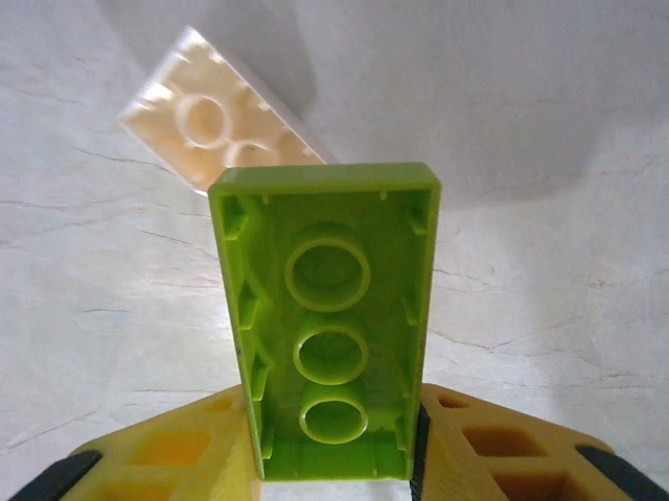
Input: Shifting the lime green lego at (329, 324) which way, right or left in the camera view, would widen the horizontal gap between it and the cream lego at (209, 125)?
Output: right
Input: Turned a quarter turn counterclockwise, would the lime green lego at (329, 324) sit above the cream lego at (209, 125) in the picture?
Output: yes
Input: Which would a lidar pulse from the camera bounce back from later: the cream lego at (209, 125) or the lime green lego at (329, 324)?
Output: the cream lego
